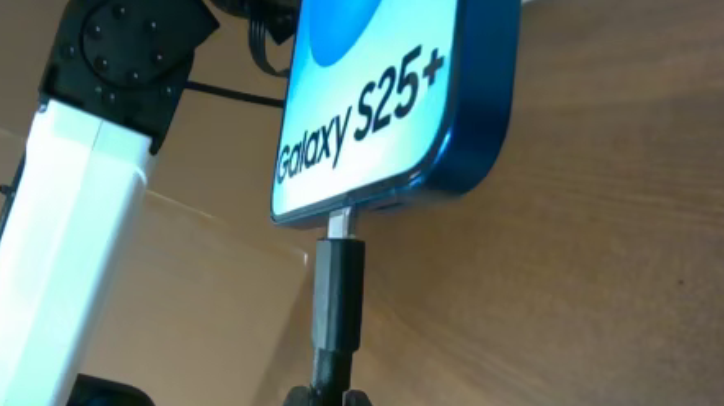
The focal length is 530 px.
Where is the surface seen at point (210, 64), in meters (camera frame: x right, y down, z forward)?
(-0.248, -0.225, 0.862)

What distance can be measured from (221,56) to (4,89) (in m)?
0.32

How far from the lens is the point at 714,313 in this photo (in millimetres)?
322

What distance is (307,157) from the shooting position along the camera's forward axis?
0.332 ft

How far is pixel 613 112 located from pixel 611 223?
0.11 meters

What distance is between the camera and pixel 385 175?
0.07 m

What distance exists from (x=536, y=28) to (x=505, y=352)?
377 mm

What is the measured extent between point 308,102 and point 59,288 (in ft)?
0.73

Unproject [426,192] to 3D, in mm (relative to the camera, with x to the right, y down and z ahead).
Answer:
(8, -1, 65)

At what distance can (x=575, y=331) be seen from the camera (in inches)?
15.93

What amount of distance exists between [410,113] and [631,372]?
13.96 inches

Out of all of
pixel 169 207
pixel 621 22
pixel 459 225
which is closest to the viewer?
pixel 621 22

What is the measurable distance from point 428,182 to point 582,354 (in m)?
0.38

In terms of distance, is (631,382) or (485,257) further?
(485,257)

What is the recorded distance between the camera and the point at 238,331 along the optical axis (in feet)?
3.07

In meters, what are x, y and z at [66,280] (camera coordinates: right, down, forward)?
(-0.152, 0.040, 0.264)

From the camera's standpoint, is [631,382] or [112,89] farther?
[631,382]

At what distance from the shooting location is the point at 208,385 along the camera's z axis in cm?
92.9

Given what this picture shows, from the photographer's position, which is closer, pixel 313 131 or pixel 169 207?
pixel 313 131

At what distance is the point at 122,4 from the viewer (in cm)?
23.6

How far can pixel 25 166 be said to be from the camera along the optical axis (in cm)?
25.0

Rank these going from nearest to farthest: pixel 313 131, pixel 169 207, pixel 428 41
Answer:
pixel 428 41
pixel 313 131
pixel 169 207

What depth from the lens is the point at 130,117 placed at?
25.3 cm
